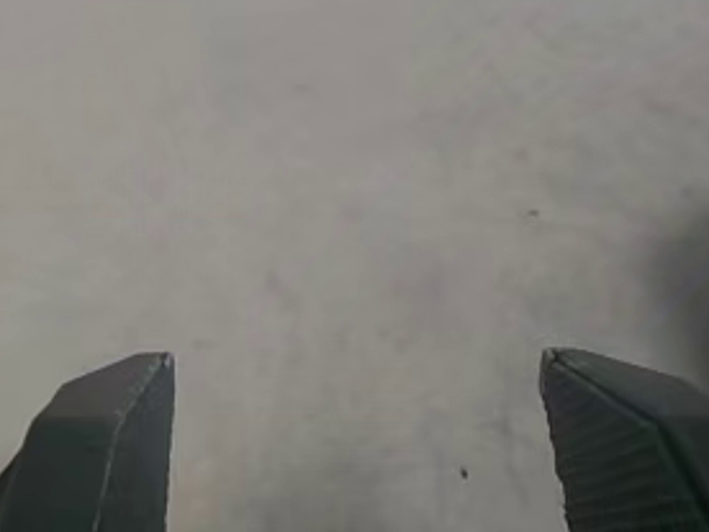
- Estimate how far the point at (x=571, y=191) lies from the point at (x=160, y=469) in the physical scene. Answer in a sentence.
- That's roughly 9.3 cm.
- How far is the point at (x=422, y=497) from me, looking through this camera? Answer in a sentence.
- The camera is 12.5 cm from the point at (x=422, y=497).
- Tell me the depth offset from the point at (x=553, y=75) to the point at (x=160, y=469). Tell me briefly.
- Around -9.0 cm, I think.
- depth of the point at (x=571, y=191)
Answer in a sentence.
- That's 17.6 cm.
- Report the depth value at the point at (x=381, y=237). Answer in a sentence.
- I'd say 16.0 cm.
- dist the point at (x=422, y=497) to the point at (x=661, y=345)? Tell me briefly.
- Just about 4.9 cm.
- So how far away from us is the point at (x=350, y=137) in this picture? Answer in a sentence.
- It's 17.7 cm away.
